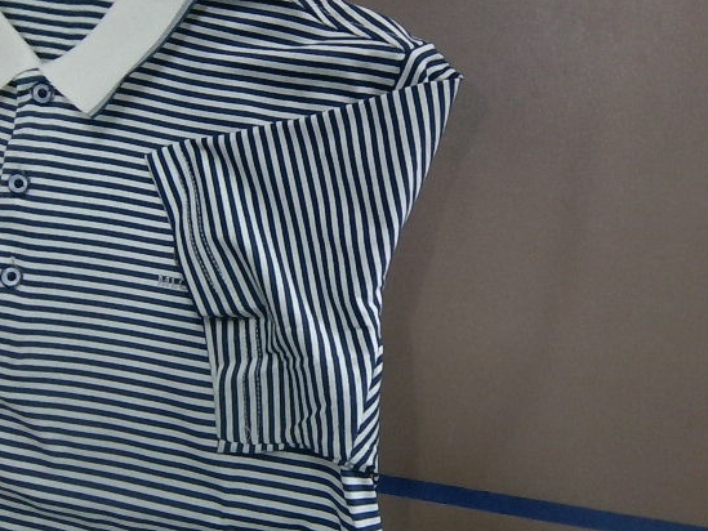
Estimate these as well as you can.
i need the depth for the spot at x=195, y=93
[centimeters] I'd say 31.5 cm.
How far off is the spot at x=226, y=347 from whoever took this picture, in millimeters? 310 mm or so.
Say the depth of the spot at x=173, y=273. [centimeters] The depth is 31.2 cm.
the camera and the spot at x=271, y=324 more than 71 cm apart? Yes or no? no
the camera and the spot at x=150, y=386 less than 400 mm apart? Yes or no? yes
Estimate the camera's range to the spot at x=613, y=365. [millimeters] Roughly 288 mm.
